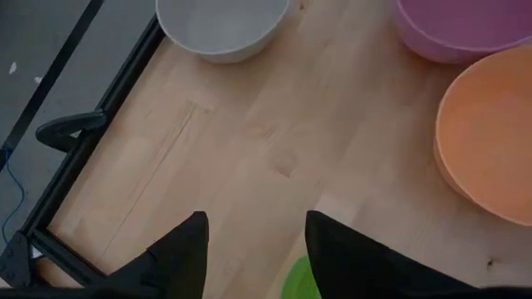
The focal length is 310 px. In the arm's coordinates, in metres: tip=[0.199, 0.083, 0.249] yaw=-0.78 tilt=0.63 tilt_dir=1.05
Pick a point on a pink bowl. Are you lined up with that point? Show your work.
Pink bowl: at (453, 31)
Where the gripper would land if it went straight down: (284, 244)
Gap right in the image ≈ 0.214 m
Gap up in the image ≈ 0.247 m
Image right, in the arm's axes = (cos(yaw), sin(yaw)) = (cos(-0.78), sin(-0.78)) = (0.711, -0.703)
Image up, in the arm's axes = (-sin(yaw), cos(yaw)) = (0.703, 0.711)
Move = gap right · image right + gap up · image up = 0.214 · (0.711, -0.703) + 0.247 · (0.703, 0.711) = (0.326, 0.025) m
Goal = tip + move = (0.199, 0.083) + (0.326, 0.025) = (0.525, 0.108) m
Distance to move = √(0.326² + 0.025²) = 0.327 m
Lined up (within 0.02 m)? 0.327 ≥ 0.02, so no
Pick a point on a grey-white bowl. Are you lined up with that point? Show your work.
Grey-white bowl: at (221, 28)
Where the gripper would land if it went straight down: (284, 244)
Gap right in the image ≈ -0.074 m
Gap up in the image ≈ 0.300 m
Image right, in the arm's axes = (cos(yaw), sin(yaw)) = (cos(-0.78), sin(-0.78)) = (0.711, -0.703)
Image up, in the arm's axes = (-sin(yaw), cos(yaw)) = (0.703, 0.711)
Move = gap right · image right + gap up · image up = -0.074 · (0.711, -0.703) + 0.300 · (0.703, 0.711) = (0.158, 0.265) m
Goal = tip + move = (0.199, 0.083) + (0.158, 0.265) = (0.357, 0.348) m
Distance to move = √(0.158² + 0.265²) = 0.309 m
Lined up (within 0.02 m)? 0.309 ≥ 0.02, so no
